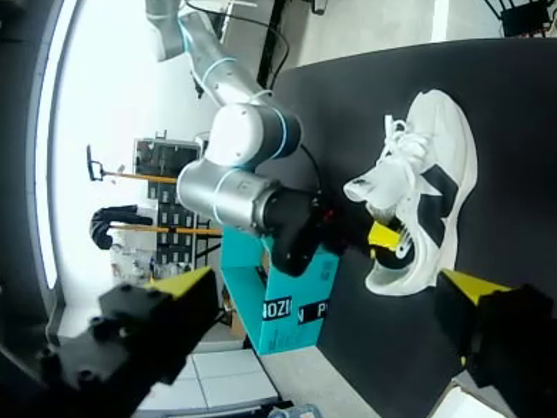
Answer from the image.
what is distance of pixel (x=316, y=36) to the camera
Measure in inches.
I'd say 89.3 in.

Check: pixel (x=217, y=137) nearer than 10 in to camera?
Nope.

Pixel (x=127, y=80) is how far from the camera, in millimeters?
Close to 2670 mm.

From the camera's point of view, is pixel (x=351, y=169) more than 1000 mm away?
Nope.

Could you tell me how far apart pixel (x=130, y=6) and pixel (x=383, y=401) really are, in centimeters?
Estimated: 361.6 cm.

